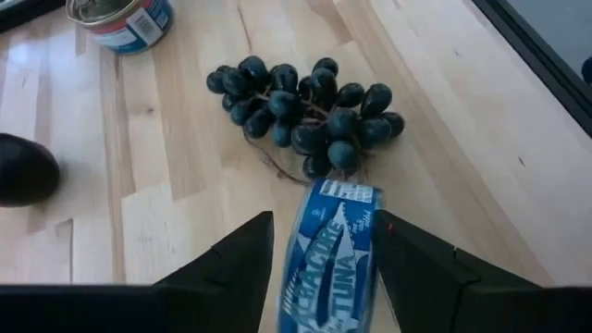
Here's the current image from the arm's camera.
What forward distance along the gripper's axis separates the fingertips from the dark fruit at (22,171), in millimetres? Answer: ~113 mm
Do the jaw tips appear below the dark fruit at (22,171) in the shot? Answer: yes
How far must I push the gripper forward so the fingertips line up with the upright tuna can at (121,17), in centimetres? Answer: ~19.7 cm
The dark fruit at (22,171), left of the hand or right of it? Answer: left
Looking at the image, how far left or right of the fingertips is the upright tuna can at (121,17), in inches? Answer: left: 6.6 in
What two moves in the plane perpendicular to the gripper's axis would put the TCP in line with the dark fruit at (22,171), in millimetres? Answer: left: 220 mm, down: 23 mm
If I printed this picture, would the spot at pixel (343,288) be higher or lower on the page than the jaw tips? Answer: lower
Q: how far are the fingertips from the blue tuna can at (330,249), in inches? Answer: ~0.4 in
